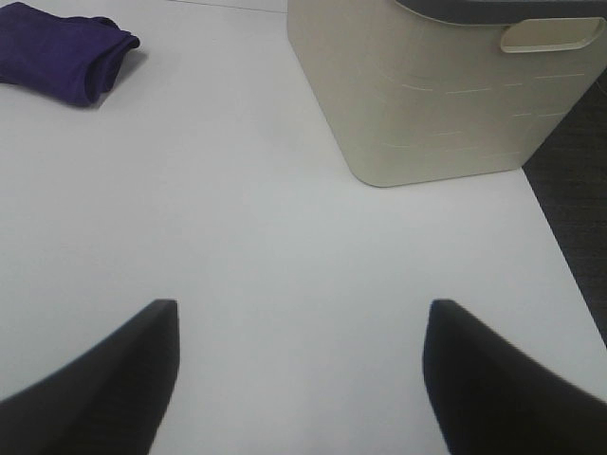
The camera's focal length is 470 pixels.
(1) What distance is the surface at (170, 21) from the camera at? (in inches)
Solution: 24.1 in
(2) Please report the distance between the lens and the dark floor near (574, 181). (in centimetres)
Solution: 153.4 cm
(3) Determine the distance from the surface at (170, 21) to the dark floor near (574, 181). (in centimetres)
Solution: 139.5 cm
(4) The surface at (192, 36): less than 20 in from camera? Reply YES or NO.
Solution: NO
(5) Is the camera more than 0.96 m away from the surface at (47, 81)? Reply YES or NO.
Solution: NO
